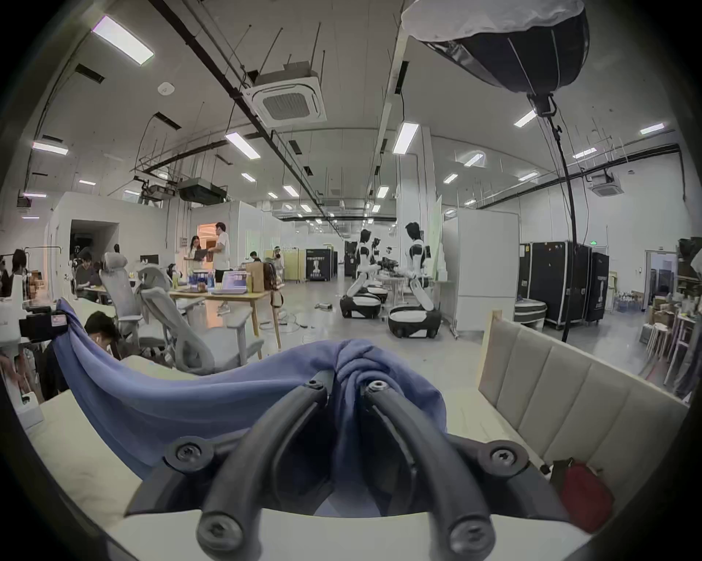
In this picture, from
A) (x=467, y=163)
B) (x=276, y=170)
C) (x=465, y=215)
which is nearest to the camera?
(x=465, y=215)

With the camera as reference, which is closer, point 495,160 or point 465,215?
point 465,215

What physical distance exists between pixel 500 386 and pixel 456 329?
7.379ft

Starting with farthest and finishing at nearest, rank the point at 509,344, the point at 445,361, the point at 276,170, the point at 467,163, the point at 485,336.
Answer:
the point at 276,170 → the point at 467,163 → the point at 445,361 → the point at 485,336 → the point at 509,344

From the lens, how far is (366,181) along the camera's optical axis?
7931mm

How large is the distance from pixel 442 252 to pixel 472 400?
2.971 meters

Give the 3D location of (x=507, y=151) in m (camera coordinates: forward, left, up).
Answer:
(4.937, -5.407, 4.494)

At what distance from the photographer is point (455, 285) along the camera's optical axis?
272.4cm

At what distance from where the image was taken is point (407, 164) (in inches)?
206.74

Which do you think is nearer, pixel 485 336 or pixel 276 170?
pixel 485 336

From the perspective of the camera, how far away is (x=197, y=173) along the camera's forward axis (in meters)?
5.725

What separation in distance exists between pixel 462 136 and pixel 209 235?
914.0cm

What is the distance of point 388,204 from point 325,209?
2.603 metres

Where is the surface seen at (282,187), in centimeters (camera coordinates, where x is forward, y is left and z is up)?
(793.0, 290.4, 392.7)

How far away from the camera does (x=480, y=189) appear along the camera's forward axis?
745.9cm

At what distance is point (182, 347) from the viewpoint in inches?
32.64

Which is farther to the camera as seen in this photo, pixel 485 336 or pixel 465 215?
pixel 465 215

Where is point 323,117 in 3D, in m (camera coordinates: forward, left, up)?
(2.546, 0.423, 2.508)

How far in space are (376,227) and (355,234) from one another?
2.810ft

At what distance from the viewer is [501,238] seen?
94.13 inches

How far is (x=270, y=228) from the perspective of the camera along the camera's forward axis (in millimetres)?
8012

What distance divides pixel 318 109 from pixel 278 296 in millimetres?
2680

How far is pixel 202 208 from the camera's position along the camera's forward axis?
6155 mm
